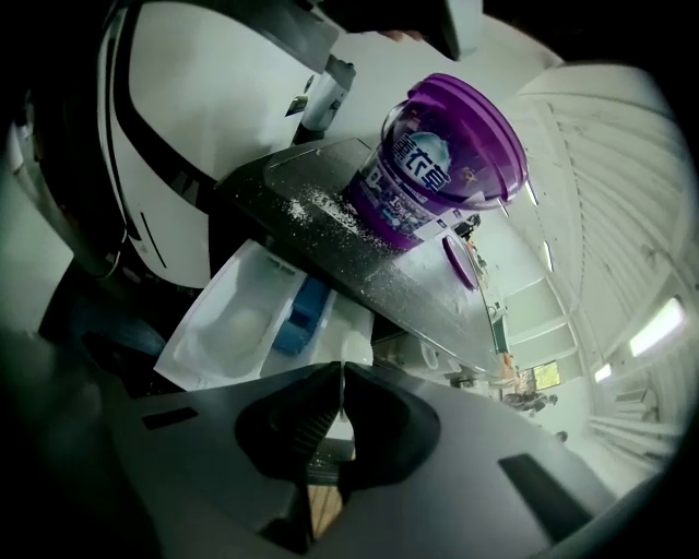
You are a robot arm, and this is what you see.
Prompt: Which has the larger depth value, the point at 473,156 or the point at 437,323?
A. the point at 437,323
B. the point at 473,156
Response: A

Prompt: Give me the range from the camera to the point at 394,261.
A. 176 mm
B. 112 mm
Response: A

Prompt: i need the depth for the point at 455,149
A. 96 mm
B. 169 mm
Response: A

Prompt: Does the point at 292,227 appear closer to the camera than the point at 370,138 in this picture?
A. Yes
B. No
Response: A

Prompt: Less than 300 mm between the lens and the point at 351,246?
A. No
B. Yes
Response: B

